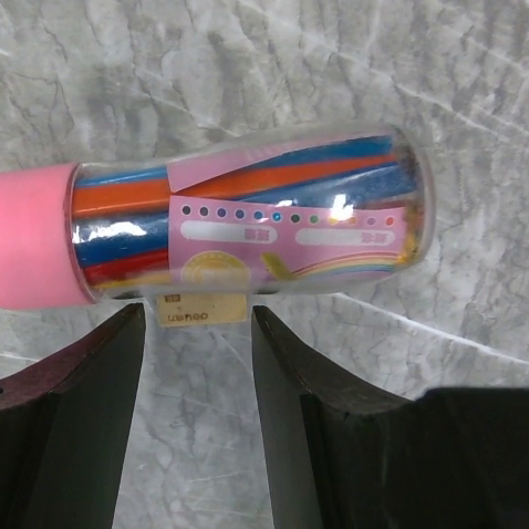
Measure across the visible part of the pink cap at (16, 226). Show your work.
True span ≈ 3.9 cm
Edges: (10, 171), (27, 309)
Apparent span = √((27 − 10)² + (309 − 171)²) = 139 px
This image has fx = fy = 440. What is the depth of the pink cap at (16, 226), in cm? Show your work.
Distance = focal length × true span ÷ apparent span = 440 × 3.9 ÷ 139 = 12.3 cm
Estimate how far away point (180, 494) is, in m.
0.226
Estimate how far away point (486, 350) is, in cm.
18.8
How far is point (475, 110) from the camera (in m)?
0.141
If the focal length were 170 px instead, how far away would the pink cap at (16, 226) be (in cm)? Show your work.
Distance = focal length × true span ÷ apparent span = 170 × 3.9 ÷ 139 = 4.8 cm
